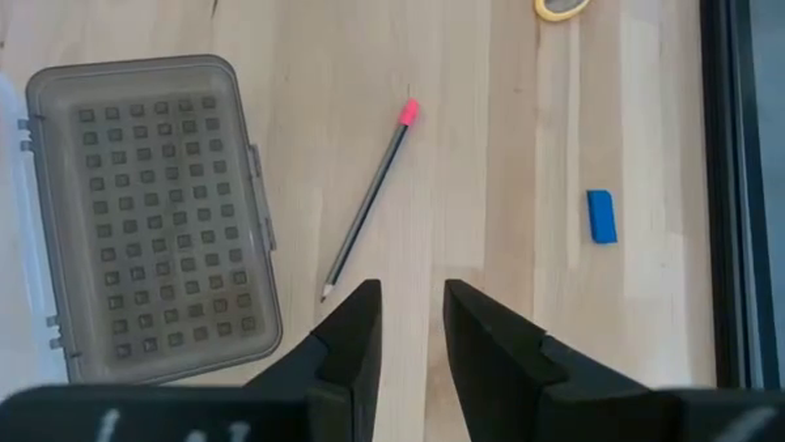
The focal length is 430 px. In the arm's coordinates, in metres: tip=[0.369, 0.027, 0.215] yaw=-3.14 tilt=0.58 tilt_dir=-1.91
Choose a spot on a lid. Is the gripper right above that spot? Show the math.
Lid: pixel (155, 208)
Going straight down, the gripper lands at: (315, 311)
Offset right in the picture ≈ -0.117 m
Offset up in the picture ≈ 0.071 m
Picture right, in the arm's axes = (cos(yaw), sin(yaw)) = (cos(-3.14), sin(-3.14)) = (-1.000, -0.002)
Picture up, in the arm's axes = (-sin(yaw), cos(yaw)) = (0.002, -1.000)
Move = offset right × picture right + offset up × picture up = -0.117 × (-1.000, -0.002) + 0.071 × (0.002, -1.000) = (0.117, -0.071) m
Target = tip + move = (0.369, 0.027) + (0.117, -0.071) = (0.486, -0.044) m
Distance to move = √(0.117² + (-0.071)²) = 0.137 m
Lined up (within 0.02 m)? 0.137 ≥ 0.02, so no
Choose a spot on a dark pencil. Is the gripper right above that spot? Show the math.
Dark pencil: pixel (411, 109)
Going straight down, the gripper lands at: (315, 311)
Offset right in the picture ≈ 0.075 m
Offset up in the picture ≈ 0.167 m
Picture right, in the arm's axes = (cos(yaw), sin(yaw)) = (cos(-3.14), sin(-3.14)) = (-1.000, -0.002)
Picture up, in the arm's axes = (-sin(yaw), cos(yaw)) = (0.002, -1.000)
Move = offset right × picture right + offset up × picture up = 0.075 × (-1.000, -0.002) + 0.167 × (0.002, -1.000) = (-0.075, -0.167) m
Target = tip + move = (0.369, 0.027) + (-0.075, -0.167) = (0.294, -0.140) m
Distance to move = √((-0.075)² + (-0.167)²) = 0.183 m
Lined up (within 0.02 m)? 0.183 ≥ 0.02, so no
